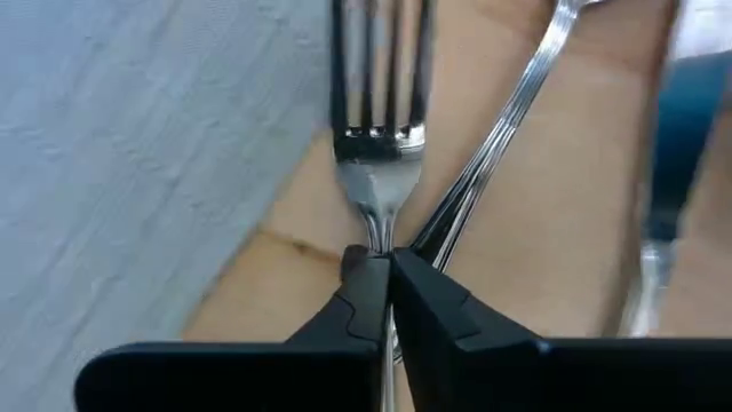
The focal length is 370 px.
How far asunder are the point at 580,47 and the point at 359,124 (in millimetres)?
68

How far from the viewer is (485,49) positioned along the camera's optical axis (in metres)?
0.107

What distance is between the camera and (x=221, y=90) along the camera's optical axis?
106 mm

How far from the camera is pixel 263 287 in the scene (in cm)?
11.4

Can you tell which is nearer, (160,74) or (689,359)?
(689,359)

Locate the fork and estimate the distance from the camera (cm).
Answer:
(378, 137), 10.7 cm

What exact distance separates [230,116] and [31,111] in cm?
5.7

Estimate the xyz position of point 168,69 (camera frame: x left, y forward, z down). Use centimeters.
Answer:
(5.6, 10.5, -3.9)

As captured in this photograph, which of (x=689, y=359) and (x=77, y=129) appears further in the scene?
(x=77, y=129)

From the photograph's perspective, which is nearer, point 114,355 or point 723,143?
point 114,355

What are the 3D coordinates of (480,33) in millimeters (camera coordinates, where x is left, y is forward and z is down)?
(-34, 107, -50)

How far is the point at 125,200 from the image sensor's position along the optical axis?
10.9 cm

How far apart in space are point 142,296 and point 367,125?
86 mm

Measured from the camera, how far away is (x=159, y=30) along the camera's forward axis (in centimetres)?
10.4

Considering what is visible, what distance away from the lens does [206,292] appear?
0.113m

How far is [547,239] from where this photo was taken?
11.5 cm

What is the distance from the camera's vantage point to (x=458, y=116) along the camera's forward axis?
109 mm

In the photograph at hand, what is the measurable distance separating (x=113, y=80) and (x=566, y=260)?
0.145 meters
